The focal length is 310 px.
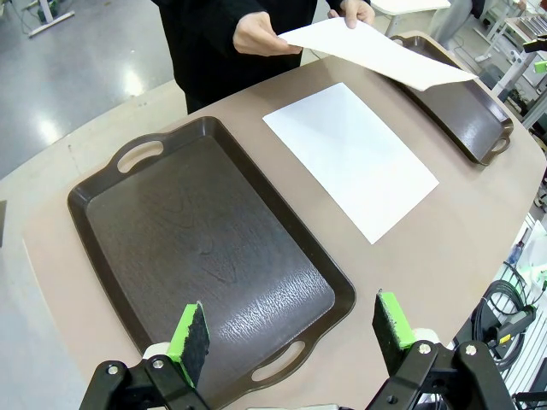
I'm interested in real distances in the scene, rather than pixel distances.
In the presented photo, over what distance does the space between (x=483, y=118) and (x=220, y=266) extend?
0.752 meters

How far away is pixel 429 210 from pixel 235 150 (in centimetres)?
36.4

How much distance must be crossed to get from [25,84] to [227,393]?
2.444 metres

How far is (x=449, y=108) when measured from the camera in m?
0.653

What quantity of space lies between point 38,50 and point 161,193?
2.531 m

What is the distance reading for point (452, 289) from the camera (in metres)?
0.462

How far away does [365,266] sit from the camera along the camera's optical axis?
461 millimetres

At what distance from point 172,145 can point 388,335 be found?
46.7cm

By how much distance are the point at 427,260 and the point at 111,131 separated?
163.5 centimetres

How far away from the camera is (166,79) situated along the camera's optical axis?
1718mm

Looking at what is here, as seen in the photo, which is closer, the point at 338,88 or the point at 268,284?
the point at 268,284

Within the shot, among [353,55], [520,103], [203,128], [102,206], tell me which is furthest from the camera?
[520,103]

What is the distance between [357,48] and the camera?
1.374ft

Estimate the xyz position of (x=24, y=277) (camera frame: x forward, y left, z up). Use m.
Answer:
(1.120, 1.204, -0.327)

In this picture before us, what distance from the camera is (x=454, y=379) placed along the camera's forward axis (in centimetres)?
8.0

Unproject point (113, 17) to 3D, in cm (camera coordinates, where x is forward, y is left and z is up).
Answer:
(198.2, 134.0, 160.5)

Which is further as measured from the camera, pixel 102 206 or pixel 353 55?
pixel 102 206

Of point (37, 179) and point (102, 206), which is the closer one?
point (102, 206)

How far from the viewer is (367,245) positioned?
1.561 feet

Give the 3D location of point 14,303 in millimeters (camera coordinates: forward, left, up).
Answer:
(1058, 1250, -454)

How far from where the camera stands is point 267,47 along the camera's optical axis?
0.425 meters

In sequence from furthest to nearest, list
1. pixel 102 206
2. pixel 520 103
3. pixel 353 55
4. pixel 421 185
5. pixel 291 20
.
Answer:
pixel 520 103 > pixel 291 20 > pixel 421 185 > pixel 102 206 > pixel 353 55

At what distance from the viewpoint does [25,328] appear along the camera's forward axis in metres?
1.025
